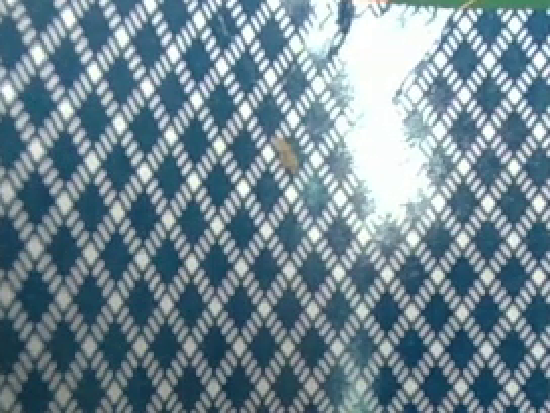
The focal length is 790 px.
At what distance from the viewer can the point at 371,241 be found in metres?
0.064

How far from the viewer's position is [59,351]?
0.056 meters

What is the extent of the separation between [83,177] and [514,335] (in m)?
0.035

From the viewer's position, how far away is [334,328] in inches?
2.45

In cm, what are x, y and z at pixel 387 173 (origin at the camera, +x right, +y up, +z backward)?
(0.9, 0.3, -6.5)

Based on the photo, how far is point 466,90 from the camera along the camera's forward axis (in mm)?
67

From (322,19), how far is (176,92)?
14 mm

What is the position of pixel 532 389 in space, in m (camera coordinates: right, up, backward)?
(0.021, -0.015, -0.060)

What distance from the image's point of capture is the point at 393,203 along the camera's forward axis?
0.211 feet

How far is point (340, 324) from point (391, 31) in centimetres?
2.5

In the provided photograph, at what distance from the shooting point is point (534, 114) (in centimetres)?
6.6

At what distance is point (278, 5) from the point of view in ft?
0.217

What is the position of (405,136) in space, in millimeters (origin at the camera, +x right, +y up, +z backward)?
(11, 6, -65)

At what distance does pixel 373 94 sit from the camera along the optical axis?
0.217 feet

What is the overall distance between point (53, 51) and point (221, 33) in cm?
1.3

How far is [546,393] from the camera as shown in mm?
60

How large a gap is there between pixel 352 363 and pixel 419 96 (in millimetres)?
23

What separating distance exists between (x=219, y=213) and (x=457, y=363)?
0.073 ft
